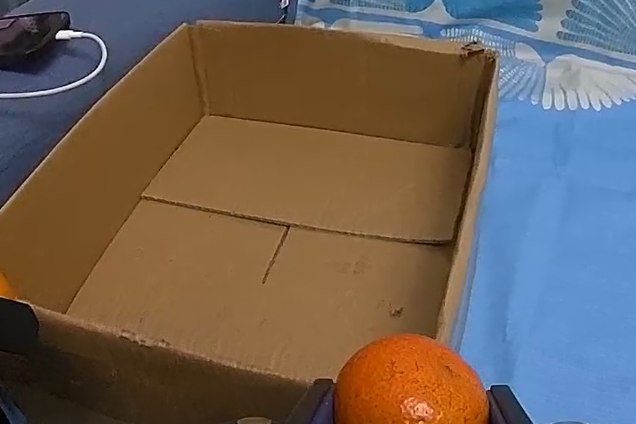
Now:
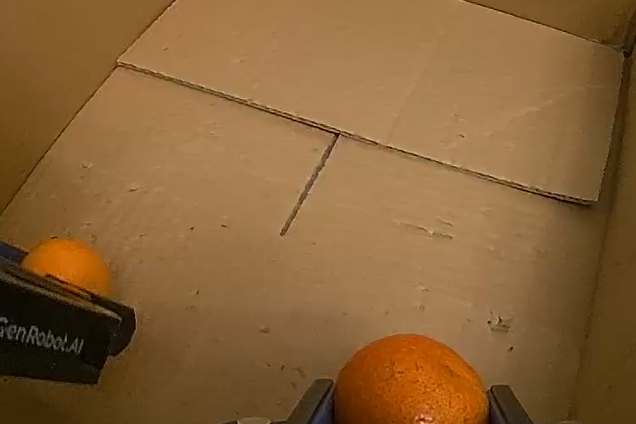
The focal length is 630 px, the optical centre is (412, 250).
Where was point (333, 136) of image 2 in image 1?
[286, 227]
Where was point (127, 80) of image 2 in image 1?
[149, 207]
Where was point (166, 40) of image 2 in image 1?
[170, 181]
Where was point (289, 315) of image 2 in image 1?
[271, 325]
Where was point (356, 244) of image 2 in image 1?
[307, 284]
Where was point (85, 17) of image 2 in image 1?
[121, 165]
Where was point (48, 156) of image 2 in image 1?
[104, 255]
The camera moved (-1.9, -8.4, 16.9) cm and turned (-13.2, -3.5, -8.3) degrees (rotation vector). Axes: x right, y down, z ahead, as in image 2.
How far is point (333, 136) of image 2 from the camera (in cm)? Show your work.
Match in image 1: (286, 227)
Lens distortion: small
Corrected for the turn = (286, 227) rotated by (13.2, 3.5, 8.3) degrees = (337, 63)
Shift in y = 63 - 136 = -73 px
Pixels from centre = 63 - 250 = -187 px
Depth = (focal length · move down - pixels from centre · move ahead) / shift = (630 · (-8.4) - (-187) · 16.9) / (-73) = (-5292 - (-3160.3)) / (-73) = -2131.7 / (-73) = 29.2 cm
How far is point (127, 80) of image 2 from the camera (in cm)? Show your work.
Match in image 1: (149, 207)
Lens distortion: too large to triangulate
Depth by eye ≈ 30.6 cm
